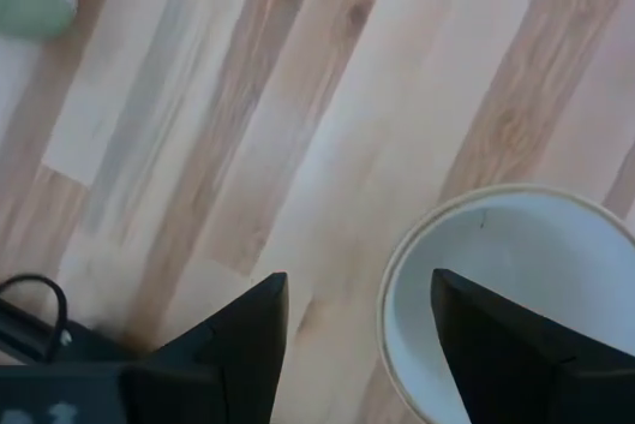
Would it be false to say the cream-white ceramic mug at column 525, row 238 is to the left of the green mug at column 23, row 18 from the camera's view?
yes
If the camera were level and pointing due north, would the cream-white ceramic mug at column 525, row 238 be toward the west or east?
east
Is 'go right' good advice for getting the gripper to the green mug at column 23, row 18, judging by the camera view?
no
